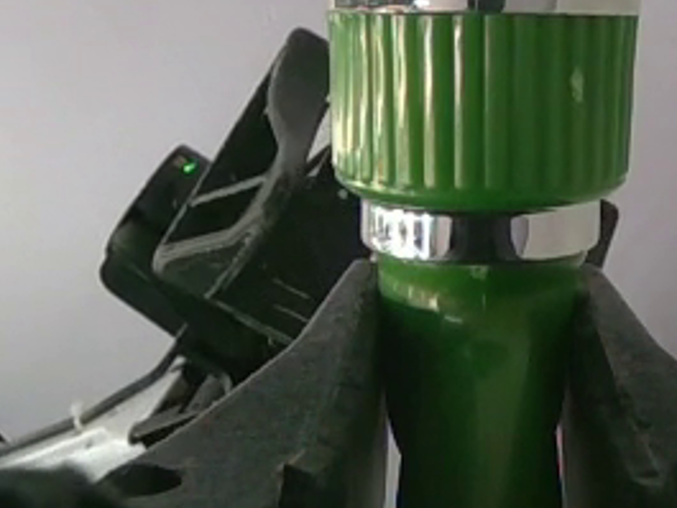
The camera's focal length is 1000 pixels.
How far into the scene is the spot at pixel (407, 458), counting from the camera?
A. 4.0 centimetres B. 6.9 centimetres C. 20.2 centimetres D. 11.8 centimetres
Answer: D
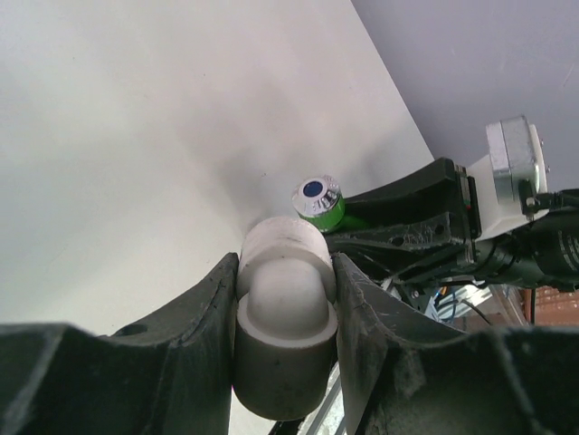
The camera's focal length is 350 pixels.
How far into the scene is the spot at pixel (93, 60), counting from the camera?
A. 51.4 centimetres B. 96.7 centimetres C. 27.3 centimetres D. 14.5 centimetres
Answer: C
